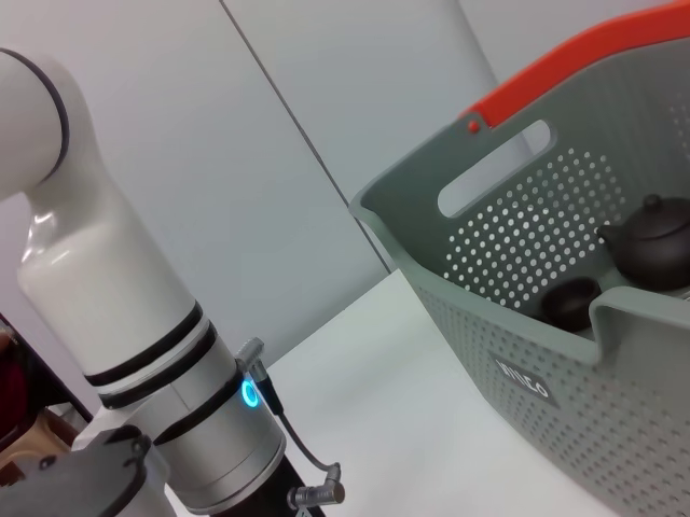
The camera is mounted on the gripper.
The actual distance between the storage bin at (518, 354) and the dark teacup at (570, 303) is close to 0.21 m.
The actual distance between the dark teapot at (649, 239) and point (176, 294) is close to 0.35 m.
The actual distance between point (232, 41) and point (68, 178) is close to 0.43 m.
The actual distance between point (308, 24) and point (429, 338) is close to 0.37 m.
The actual distance between point (362, 461) and point (23, 445) is close to 1.88 m.
The offset in depth of the dark teacup at (570, 303) relative to the storage bin at (518, 354) is 0.19 m.
The distance from the camera to the dark teapot at (649, 239) is 0.49 m.
Ranking point (362, 461) and point (308, 24) by depth, the farther comes out as point (308, 24).
